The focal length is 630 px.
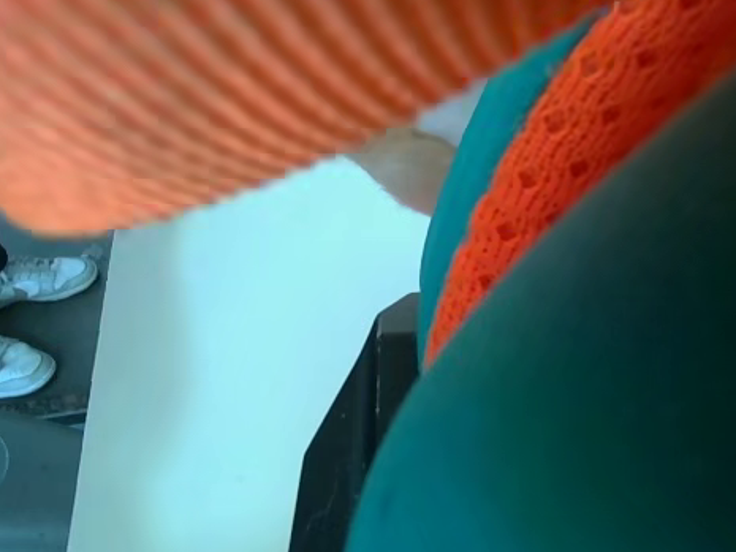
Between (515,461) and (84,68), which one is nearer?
(84,68)

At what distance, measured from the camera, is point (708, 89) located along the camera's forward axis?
65mm

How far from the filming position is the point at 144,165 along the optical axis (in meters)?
0.05

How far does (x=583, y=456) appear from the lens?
61mm

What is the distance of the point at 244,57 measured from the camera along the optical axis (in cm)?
3.9

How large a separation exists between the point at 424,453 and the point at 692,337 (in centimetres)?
3.1

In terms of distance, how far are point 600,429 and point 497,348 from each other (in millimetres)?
13

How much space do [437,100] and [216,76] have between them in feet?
0.06

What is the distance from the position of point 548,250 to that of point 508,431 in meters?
0.02

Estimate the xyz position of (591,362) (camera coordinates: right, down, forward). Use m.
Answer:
(0.022, 0.009, 0.062)

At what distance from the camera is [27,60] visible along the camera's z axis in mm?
40

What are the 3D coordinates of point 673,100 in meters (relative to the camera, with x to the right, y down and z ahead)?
(0.037, -0.021, 0.073)

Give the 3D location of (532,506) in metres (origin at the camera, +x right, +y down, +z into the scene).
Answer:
(0.017, 0.023, 0.063)

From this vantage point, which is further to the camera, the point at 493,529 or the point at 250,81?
the point at 493,529

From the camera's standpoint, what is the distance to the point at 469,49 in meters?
0.04

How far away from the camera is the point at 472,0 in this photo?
4.0 centimetres

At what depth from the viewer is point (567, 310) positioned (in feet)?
0.21

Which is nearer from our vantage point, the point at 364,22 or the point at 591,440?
the point at 364,22

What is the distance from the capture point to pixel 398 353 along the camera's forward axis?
0.09 m

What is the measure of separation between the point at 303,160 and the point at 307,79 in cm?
1.2
